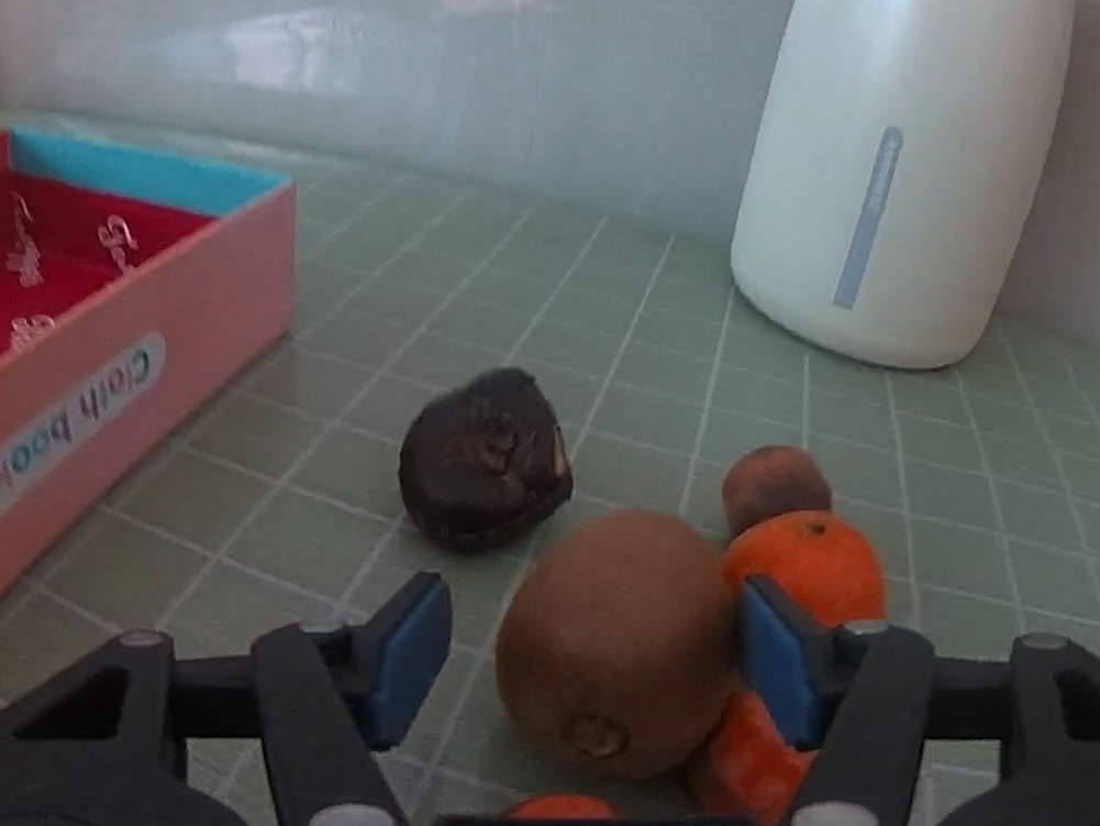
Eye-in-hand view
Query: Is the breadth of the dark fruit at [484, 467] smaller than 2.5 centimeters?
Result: no
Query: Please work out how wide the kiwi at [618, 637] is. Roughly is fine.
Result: The kiwi at [618, 637]: about 5 centimeters.
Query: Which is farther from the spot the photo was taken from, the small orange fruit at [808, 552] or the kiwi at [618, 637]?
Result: Probably the small orange fruit.
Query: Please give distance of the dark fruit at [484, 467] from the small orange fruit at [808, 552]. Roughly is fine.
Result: Best guess: 8 centimeters.
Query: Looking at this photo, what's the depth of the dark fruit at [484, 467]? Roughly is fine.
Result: Roughly 21 centimeters.
